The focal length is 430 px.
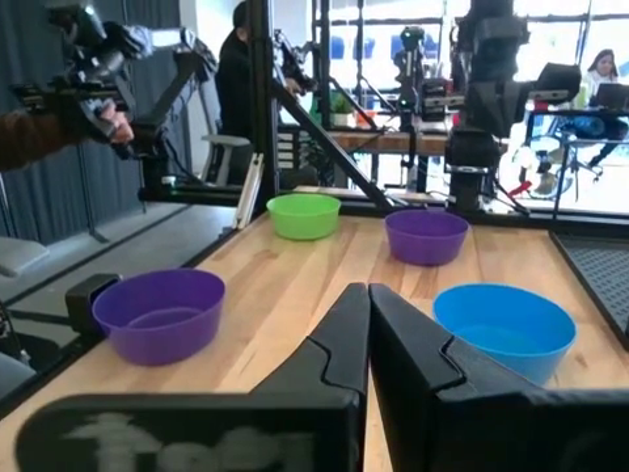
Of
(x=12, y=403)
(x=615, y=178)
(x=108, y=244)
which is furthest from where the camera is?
(x=615, y=178)

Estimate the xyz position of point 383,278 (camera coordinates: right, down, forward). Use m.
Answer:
(0.088, 0.054, 0.539)

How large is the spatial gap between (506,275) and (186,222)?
3.139m

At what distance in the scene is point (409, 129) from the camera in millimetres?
1737

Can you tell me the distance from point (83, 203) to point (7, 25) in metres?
1.144

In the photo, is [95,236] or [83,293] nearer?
[83,293]

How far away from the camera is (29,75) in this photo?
102.88 inches

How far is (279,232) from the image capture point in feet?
2.253

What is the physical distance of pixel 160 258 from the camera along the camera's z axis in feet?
8.983

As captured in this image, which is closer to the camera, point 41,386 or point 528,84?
point 41,386

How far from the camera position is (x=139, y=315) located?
0.449 meters

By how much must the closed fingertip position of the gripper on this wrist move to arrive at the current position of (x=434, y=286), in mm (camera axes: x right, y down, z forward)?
(132, 44, 408)

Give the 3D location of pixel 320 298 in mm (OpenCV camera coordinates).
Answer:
(8, 72, 495)

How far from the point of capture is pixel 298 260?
59.7cm

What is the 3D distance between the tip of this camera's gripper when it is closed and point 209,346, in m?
0.335

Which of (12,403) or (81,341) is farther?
(81,341)

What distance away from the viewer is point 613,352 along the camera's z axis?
1.258ft

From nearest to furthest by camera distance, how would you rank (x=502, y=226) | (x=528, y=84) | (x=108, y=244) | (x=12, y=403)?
1. (x=12, y=403)
2. (x=528, y=84)
3. (x=502, y=226)
4. (x=108, y=244)

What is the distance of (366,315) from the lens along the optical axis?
0.085 meters

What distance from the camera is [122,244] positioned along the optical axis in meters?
2.951

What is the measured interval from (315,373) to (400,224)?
0.608m

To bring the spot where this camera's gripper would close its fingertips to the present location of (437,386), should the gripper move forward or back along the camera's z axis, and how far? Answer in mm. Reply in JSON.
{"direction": "back", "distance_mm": 48}

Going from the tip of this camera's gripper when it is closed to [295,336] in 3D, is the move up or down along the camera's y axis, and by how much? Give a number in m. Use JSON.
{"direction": "down", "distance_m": 0.081}

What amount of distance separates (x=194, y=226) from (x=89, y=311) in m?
3.030

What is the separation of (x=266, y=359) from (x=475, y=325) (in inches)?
8.24

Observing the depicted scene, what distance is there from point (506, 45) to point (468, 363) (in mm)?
516

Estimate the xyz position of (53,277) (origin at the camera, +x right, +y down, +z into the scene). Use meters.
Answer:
(-1.472, 0.233, 2.463)
